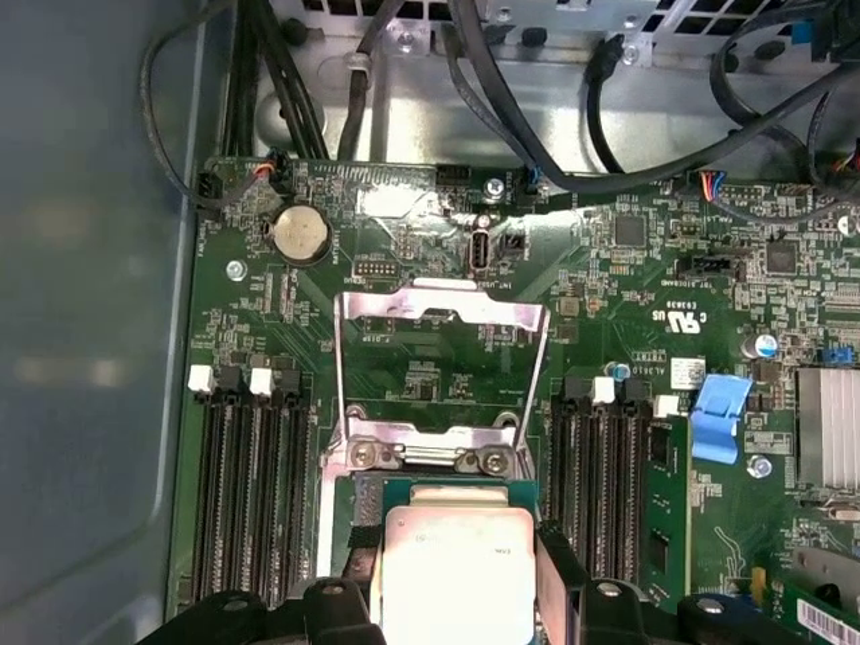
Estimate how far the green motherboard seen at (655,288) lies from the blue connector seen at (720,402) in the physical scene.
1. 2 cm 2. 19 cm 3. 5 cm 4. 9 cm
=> 3
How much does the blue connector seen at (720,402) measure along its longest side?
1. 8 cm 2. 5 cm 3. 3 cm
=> 3
